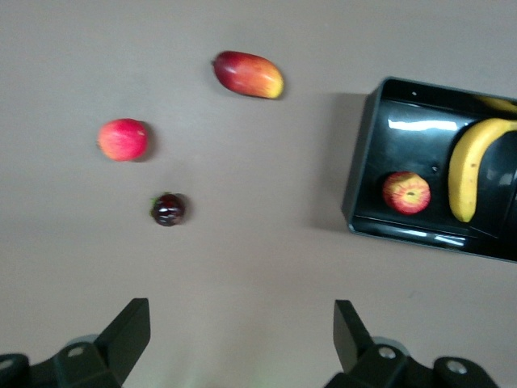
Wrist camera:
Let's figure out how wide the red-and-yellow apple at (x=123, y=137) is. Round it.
Around 0.08 m across.
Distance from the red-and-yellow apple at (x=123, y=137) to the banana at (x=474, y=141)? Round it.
They're about 0.59 m apart.
